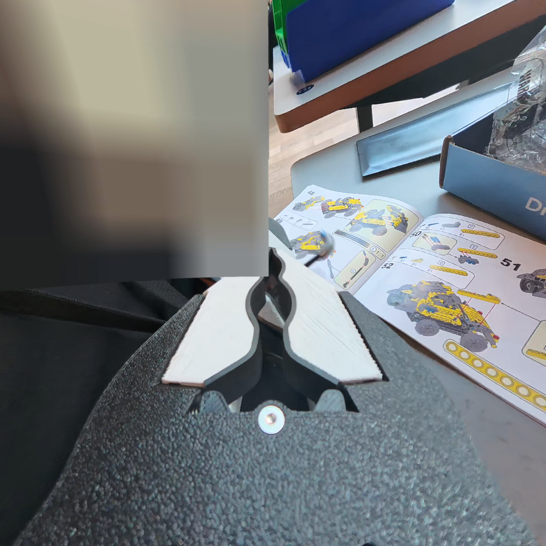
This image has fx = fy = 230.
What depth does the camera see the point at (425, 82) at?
38.3cm from the camera.
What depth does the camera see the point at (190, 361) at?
6.8cm from the camera.
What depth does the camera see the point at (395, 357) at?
7.1cm from the camera.
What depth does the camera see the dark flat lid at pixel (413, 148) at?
31.3cm from the camera.
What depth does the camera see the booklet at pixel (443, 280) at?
19.3cm from the camera.
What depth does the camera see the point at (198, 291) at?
28.5cm from the camera.
